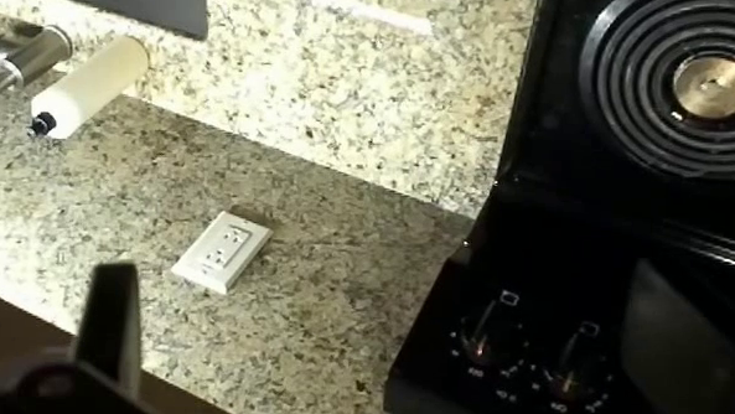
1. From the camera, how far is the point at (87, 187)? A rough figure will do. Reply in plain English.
The distance between the lens and the point at (87, 187) is 110 cm.
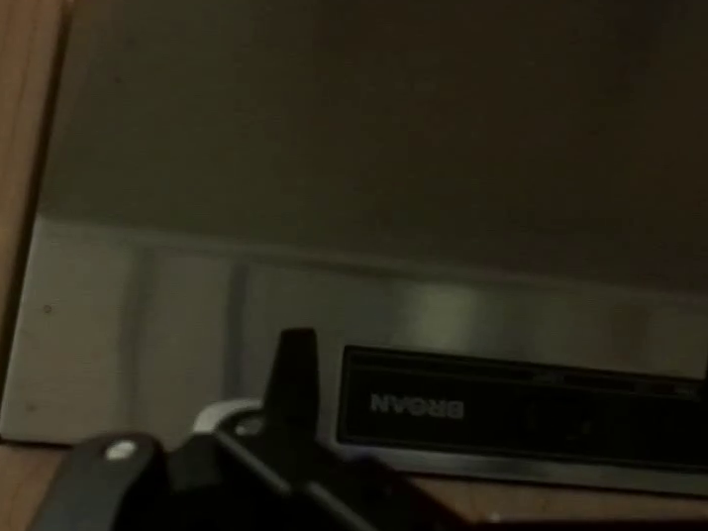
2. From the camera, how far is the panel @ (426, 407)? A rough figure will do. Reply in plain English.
The distance between the lens and the panel @ (426, 407) is 22 cm.
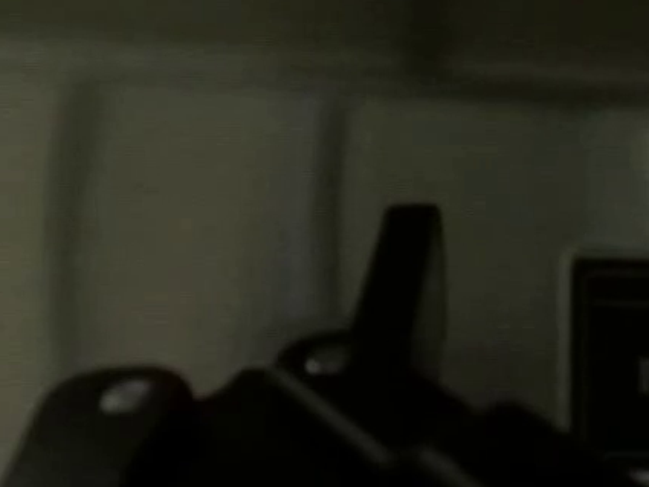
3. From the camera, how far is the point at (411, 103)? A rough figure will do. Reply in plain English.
The distance between the lens and the point at (411, 103) is 17 cm.
